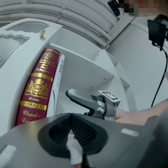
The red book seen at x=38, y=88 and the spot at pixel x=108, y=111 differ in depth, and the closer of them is the red book seen at x=38, y=88.
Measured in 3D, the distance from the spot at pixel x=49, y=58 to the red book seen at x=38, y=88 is 3.5 inches.
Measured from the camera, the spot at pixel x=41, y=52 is 4.7 inches away.
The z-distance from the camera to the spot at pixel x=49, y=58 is 4.8 inches.
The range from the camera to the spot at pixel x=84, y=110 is 15.4 inches.
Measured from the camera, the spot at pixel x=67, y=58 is 8.7 inches away.
